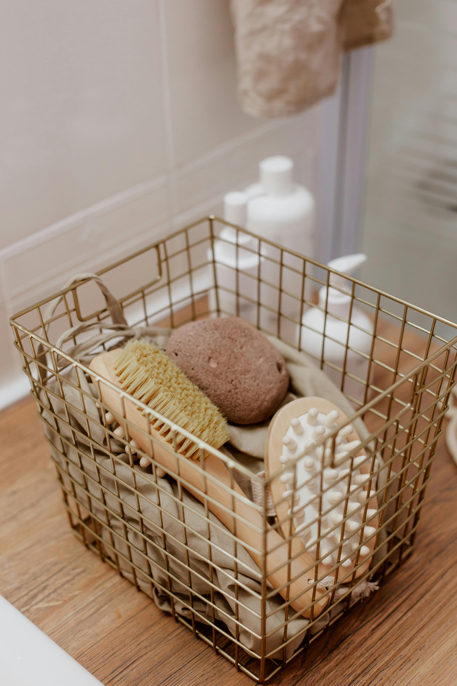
How far away from the viewer does the beige linen cloth at column 166, row 494 sit? In cm, please. No need to be exact. Say it as you would aloud.
Answer:
sixty-nine centimetres
Give me the depth of the wooden massage brush at column 207, row 427. In cm, please. No need to be exact. Say it as you would aloud.
Answer:
seventy-three centimetres
will need to grip the white soap dispenser at column 340, row 331, how wide is it
In cm, please. No need to be exact. Say it as you would aloud.
Answer:
six centimetres
What is the depth value of the brush wooden handle? In cm, please. No need to be exact. Say it as you would aloud.
Answer:
seventy-one centimetres
Give your best guess for how wide the wooden massage brush at column 207, row 427 is. In cm, please. No need to be exact. Say it as you would aloud.
Answer:
five centimetres
How far is the dispenser pump nozzle at column 340, row 283 from me, looking through this camera? In cm, please. No need to be exact. Say it as you would aloud.
Answer:
ninety-one centimetres
Find the real distance, not the image one, between the white soap dispenser at column 340, row 331 and the dispenser pump nozzle at column 340, row 283. In cm, please. No need to be exact. Say it as you would aloud.
Answer:
four centimetres
